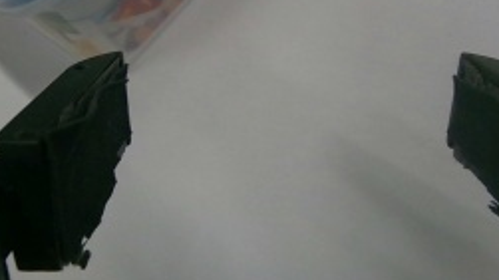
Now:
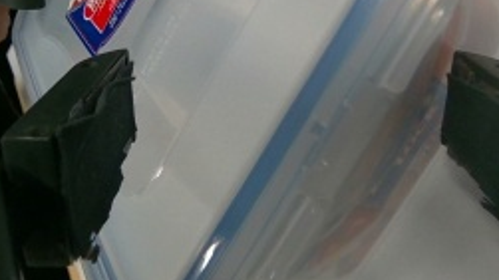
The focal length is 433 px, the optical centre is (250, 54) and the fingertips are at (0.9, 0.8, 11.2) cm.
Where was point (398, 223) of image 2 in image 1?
[172, 29]
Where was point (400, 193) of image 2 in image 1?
[173, 0]
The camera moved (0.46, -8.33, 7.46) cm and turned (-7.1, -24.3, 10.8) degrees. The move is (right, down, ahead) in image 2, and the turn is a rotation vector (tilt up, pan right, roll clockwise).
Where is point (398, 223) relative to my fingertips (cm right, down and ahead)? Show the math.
In image 1: (172, 29)
Lens distortion: small
Without the rotation = (172, 29) rotated by (7.1, 24.3, -10.8) degrees = (349, -29)
Parallax in y = -29 - 223 = -252 px
Pixels from centre = -29 - 54 = -83 px
Depth = (focal length × move down - pixels from centre × move ahead) / parallax = (433 × (-8.33) - (-83) × 7.46) / (-252) = (-3606.89 - (-619.18)) / (-252) = -2987.71 / (-252) = 11.9 cm
Right of the camera = (x - centre x) × depth / focal length = (398 - 250) × 11.9 / 433 = 4.1 cm
Down from the camera = (y - centre y) × depth / focal length = (223 - 54) × 11.9 / 433 = 4.6 cm
Offset = (right, down, depth) - fingertips = (4.1, 4.6, 11.9) - (0.9, 0.8, 11.2) = (3.2, 3.8, 0.7) cm
Between the fingers? no
